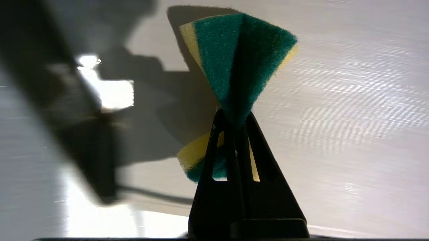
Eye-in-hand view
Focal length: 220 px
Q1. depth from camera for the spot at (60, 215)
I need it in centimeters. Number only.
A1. 21.6

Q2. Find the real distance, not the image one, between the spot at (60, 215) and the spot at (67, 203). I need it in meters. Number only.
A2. 0.015

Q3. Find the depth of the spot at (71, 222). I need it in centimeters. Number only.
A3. 22.3

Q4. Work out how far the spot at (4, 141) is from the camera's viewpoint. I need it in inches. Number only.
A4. 6.9

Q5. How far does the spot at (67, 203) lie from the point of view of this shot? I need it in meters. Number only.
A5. 0.214

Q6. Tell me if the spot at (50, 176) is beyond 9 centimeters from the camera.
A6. Yep.

